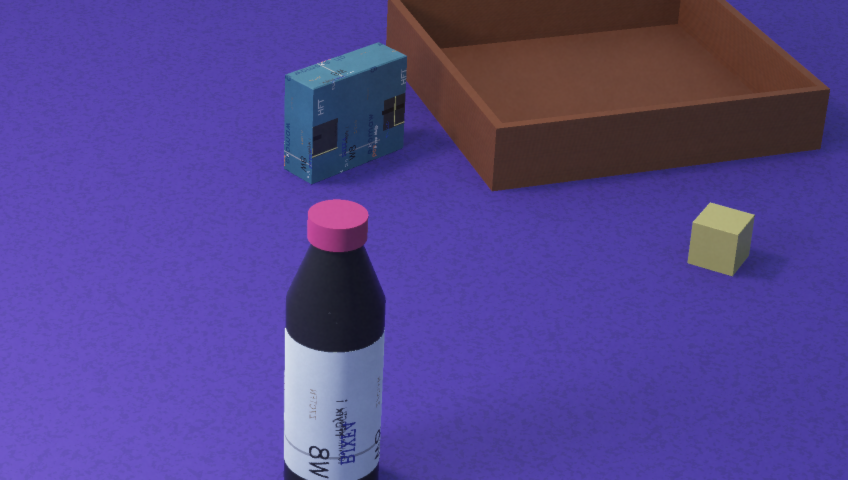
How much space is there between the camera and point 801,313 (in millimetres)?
1226

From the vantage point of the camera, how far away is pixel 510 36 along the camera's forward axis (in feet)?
5.103

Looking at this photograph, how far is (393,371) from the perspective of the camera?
1149mm

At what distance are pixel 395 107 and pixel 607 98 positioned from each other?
18.9cm

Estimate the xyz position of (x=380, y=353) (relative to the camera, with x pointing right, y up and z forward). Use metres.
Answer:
(-0.022, -0.058, 1.007)

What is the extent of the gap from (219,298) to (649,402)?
273mm

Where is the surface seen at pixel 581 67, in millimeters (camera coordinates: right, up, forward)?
(122, 133, 1521)

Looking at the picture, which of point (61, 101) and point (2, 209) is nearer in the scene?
point (2, 209)

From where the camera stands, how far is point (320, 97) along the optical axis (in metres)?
1.314

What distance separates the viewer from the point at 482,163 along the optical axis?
4.451 feet

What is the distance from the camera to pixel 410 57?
1.476 m

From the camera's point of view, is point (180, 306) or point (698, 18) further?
point (698, 18)

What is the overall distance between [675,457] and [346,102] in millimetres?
378

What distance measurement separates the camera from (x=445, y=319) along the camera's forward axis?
1201 mm

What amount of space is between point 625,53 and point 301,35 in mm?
256

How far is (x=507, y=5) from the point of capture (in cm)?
154.1

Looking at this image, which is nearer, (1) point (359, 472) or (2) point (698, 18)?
(1) point (359, 472)
